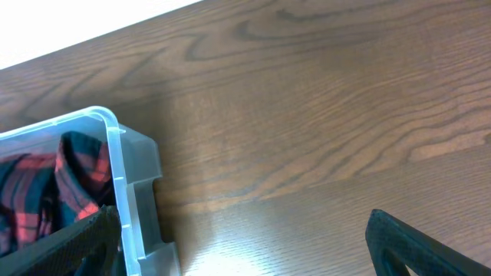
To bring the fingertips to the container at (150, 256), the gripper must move 10.9 cm left, 17.6 cm down and 13.2 cm forward.
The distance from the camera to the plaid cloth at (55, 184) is 26.0 cm.
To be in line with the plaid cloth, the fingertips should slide 19.9 cm left.
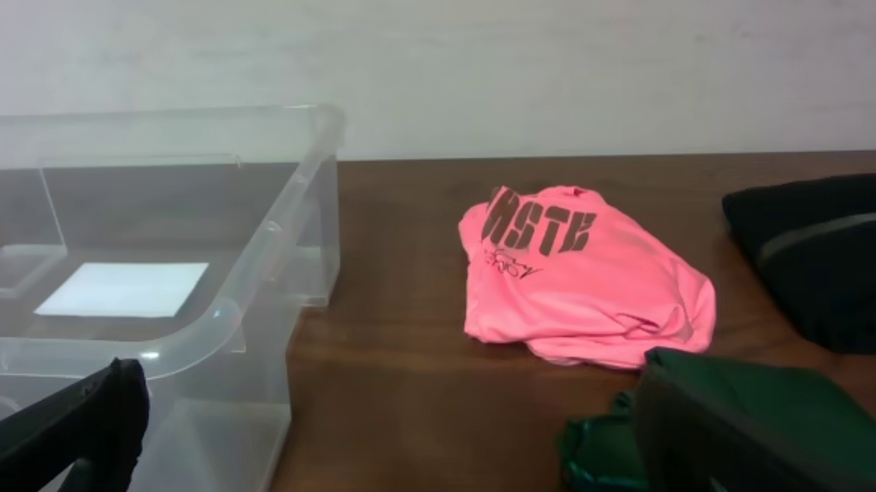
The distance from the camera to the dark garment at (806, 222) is 36.1 cm.
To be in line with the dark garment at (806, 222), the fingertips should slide 30.8 cm right.
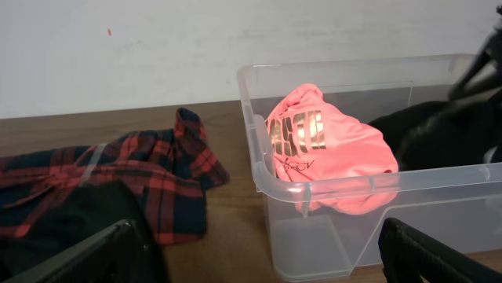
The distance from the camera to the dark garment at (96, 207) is 25.0 cm.
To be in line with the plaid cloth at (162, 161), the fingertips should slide 11.9 cm left.
